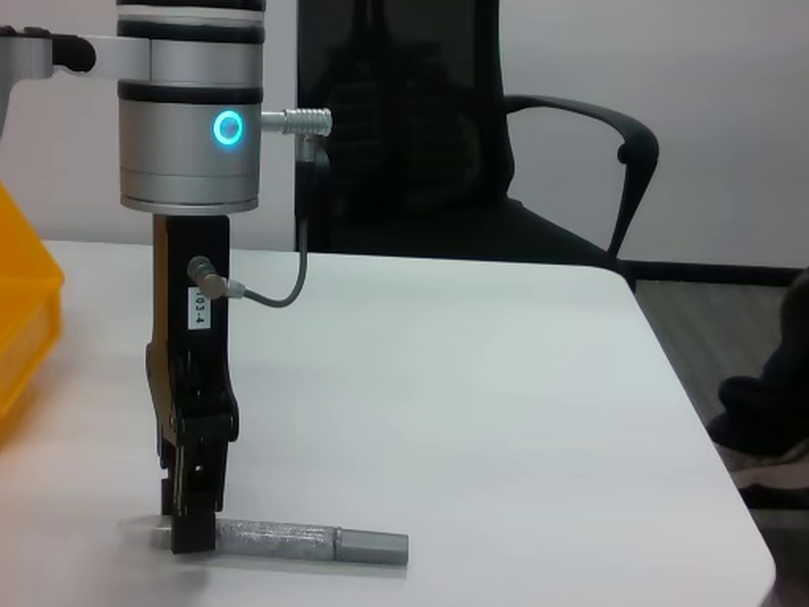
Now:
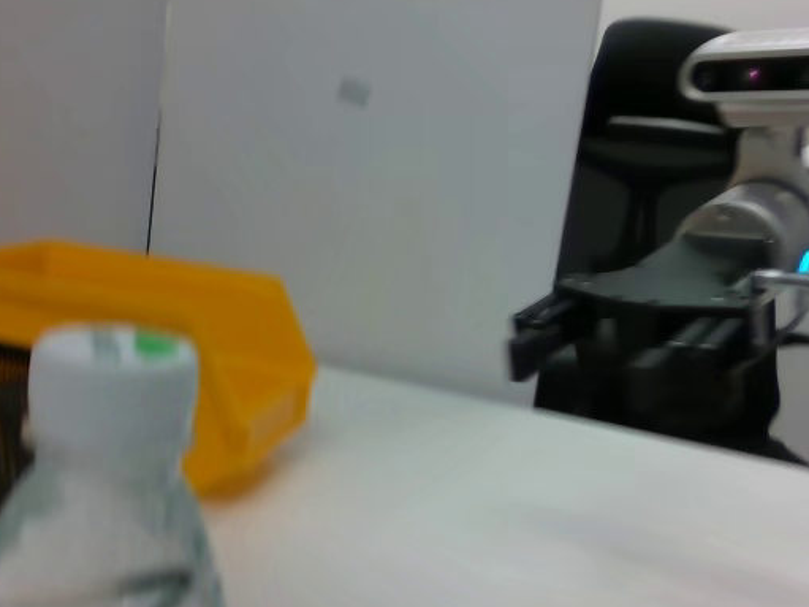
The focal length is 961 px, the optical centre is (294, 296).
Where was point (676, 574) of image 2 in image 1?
[453, 415]
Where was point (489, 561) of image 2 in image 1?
[278, 449]
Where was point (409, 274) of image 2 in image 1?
hidden
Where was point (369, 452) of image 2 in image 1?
[138, 343]
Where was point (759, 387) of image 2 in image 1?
[495, 153]
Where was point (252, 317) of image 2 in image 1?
out of view
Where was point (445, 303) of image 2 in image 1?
hidden
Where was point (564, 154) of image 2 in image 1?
out of view
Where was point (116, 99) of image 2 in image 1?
out of view
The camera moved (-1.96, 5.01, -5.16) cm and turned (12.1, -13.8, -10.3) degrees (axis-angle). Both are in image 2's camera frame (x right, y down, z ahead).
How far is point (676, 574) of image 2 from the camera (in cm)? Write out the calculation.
Match in image 1: (453, 415)
Lens distortion: small
Without the rotation = (453, 415) rotated by (-12.1, 13.8, 10.3) degrees = (674, 700)
Disparity in y = 700 - 574 = 126 px
Pixels from centre = 700 - 296 = 404 px
Depth = (focal length · move down - pixels from centre · move ahead) / disparity = (961 · 5.01 - 404 · (-5.16)) / 126 = (4814.61 - (-2084.64)) / 126 = 6899.25 / 126 = 54.8 cm
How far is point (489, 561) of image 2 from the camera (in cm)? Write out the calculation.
Match in image 1: (278, 449)
Lens distortion: small
Without the rotation = (278, 449) rotated by (-12.1, 13.8, 10.3) degrees = (470, 690)
Disparity in y = 690 - 561 = 129 px
Pixels from centre = 690 - 296 = 394 px
Depth = (focal length · move down - pixels from centre · move ahead) / disparity = (961 · 5.01 - 394 · (-5.16)) / 129 = (4814.61 - (-2033.04)) / 129 = 6847.65 / 129 = 53.1 cm
